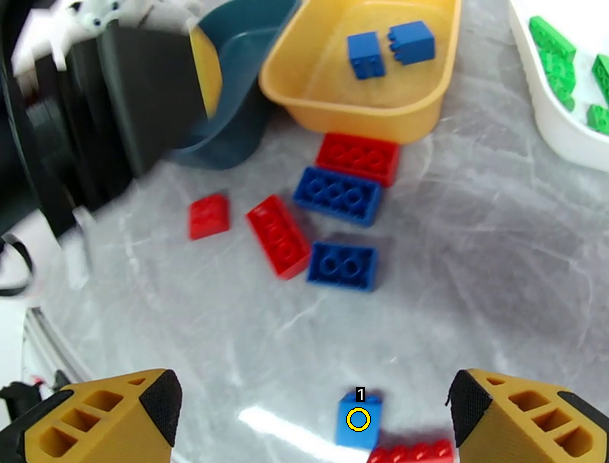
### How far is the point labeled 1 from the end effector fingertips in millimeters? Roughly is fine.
141mm.

